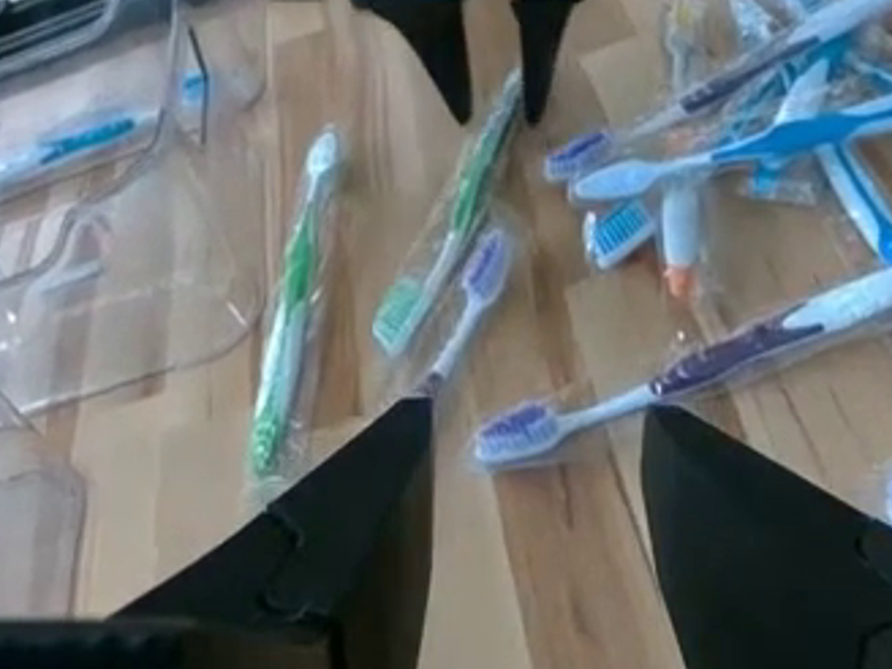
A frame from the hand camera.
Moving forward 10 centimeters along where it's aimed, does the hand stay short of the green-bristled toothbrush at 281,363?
Yes
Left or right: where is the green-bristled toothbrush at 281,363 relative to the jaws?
Left
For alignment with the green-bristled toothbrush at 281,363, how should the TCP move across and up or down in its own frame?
Left by 8.7 centimeters, down by 9.2 centimeters
